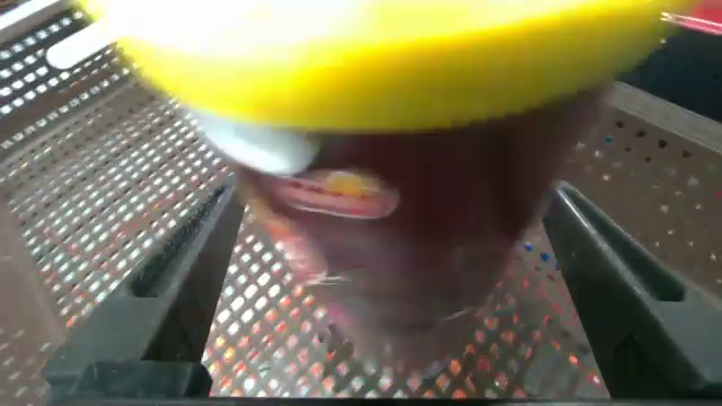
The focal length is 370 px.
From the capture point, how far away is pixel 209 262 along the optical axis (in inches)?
3.80

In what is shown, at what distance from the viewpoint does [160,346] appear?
0.073 meters

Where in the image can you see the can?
[417,226]

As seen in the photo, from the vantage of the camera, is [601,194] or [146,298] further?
[601,194]

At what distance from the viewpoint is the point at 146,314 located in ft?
0.245

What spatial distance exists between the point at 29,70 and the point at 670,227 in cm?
46.8

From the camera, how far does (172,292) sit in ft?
0.262

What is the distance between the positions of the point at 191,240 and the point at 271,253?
15.3 cm

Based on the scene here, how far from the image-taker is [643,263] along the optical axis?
3.48 inches

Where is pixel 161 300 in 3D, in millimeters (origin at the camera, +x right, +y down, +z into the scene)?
(-41, 19, 78)

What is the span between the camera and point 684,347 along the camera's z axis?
0.228ft

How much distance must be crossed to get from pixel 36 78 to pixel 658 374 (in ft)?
1.395

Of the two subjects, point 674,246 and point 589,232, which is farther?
point 674,246

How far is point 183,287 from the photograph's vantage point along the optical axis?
0.270ft

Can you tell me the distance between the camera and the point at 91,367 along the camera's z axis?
65 millimetres

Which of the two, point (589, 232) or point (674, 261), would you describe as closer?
point (589, 232)

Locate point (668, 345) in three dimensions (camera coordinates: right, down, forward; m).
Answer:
(0.059, 0.026, 0.071)

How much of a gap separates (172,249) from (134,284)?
0.012 m
